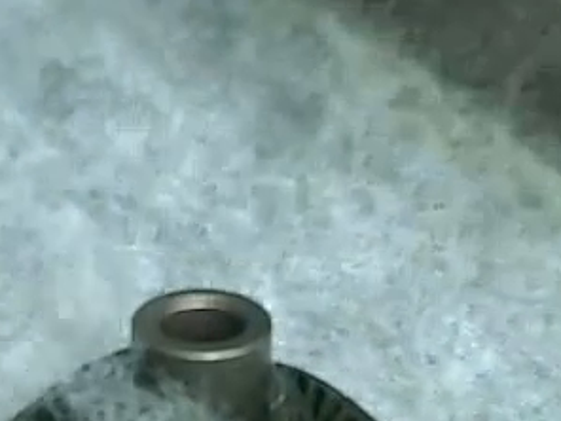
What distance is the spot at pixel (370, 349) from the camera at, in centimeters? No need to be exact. 15 cm or so.
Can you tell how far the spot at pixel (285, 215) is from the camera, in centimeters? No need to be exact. 15 cm from the camera.
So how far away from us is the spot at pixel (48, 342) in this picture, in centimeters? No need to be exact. Depth: 15 cm.
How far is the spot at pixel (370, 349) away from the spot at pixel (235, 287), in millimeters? ~27 mm
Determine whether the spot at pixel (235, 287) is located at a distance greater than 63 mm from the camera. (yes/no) yes
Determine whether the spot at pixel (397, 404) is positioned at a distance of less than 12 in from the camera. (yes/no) yes
